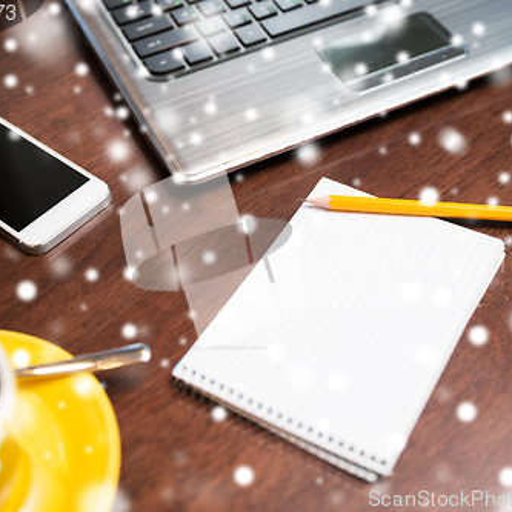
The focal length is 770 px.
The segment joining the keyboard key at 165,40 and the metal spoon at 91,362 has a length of 25 centimetres.
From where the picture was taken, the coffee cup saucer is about 36 centimetres away.
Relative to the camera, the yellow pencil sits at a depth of 46 centimetres.
